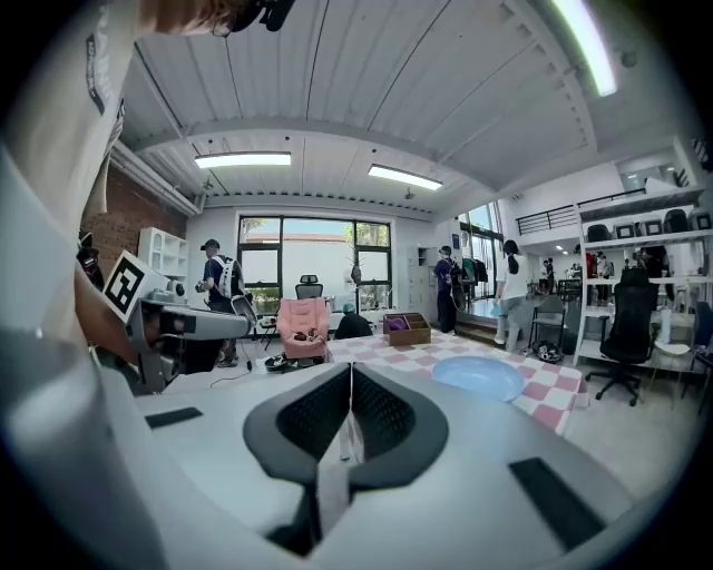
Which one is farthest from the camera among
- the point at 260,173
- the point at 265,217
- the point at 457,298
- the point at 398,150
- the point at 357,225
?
the point at 357,225

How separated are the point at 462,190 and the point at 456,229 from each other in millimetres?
1919

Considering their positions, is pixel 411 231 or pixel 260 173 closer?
pixel 260 173

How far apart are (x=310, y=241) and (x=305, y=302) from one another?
1.706 meters

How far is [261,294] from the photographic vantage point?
331.7 cm

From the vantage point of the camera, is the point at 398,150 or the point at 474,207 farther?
the point at 474,207

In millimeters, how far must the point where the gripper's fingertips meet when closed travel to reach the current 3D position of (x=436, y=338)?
802

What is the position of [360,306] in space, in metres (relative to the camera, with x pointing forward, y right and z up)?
(3.903, 0.140, -0.599)

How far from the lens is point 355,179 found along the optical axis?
2743mm

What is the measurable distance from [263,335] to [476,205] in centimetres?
506.6

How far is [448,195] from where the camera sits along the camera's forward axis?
3.138 metres

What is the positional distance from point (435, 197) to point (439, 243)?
1.444 meters

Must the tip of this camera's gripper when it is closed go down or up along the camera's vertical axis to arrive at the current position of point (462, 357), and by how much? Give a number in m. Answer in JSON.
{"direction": "down", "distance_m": 0.198}

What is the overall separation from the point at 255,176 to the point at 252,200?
0.693m

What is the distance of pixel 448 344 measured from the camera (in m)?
0.670

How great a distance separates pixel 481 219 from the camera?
4562mm

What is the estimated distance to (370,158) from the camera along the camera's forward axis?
7.127 ft

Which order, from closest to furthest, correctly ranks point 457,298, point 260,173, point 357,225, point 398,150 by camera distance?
point 398,150 < point 260,173 < point 457,298 < point 357,225

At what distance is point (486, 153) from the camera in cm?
171.3

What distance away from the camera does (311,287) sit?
3.145 m

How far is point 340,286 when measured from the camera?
377.7 centimetres

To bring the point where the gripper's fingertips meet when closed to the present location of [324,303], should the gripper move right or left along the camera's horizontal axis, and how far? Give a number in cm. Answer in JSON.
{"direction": "left", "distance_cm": 42.7}

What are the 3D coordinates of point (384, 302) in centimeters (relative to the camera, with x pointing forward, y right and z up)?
(409.9, 75.5, -52.2)

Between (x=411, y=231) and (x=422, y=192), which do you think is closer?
(x=422, y=192)

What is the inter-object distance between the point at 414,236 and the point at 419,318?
3.762m

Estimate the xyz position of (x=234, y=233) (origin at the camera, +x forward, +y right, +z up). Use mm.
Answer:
(2945, -2446, 982)

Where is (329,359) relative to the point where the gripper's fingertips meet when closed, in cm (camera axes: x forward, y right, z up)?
(57.8, -10.2, -28.4)
